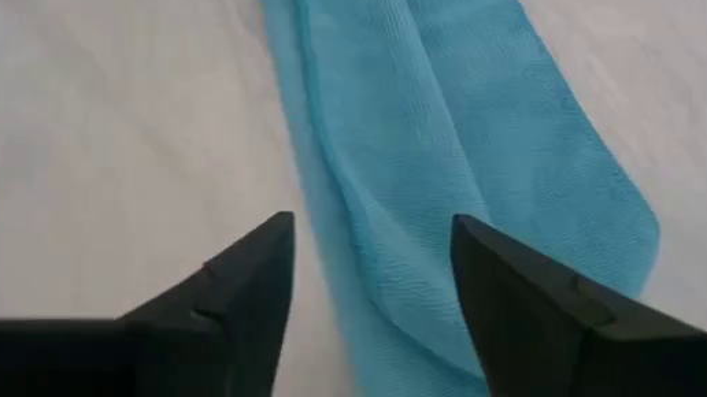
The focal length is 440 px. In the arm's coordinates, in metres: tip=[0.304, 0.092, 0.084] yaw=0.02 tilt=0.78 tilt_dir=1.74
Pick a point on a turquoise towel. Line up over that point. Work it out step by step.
Turquoise towel: at (440, 129)
Where the gripper would land: (389, 280)
Offset right in the image ~ 0.028 m
Offset up in the image ~ 0.072 m
Image right, in the arm's axes = (cos(yaw), sin(yaw)) = (cos(0.02), sin(0.02)) = (1.000, 0.020)
Image up, in the arm's axes = (-sin(yaw), cos(yaw)) = (-0.020, 1.000)
Move = offset right * image right + offset up * image up = 0.028 * (1.000, 0.020) + 0.072 * (-0.020, 1.000) = (0.027, 0.073) m
Target = tip + move = (0.304, 0.092) + (0.027, 0.073) = (0.331, 0.165) m
Length of the move = sqrt(0.027**2 + 0.073**2) = 0.078 m
Lined up before moving (within 0.02 m)? 0.078 >= 0.02, so no
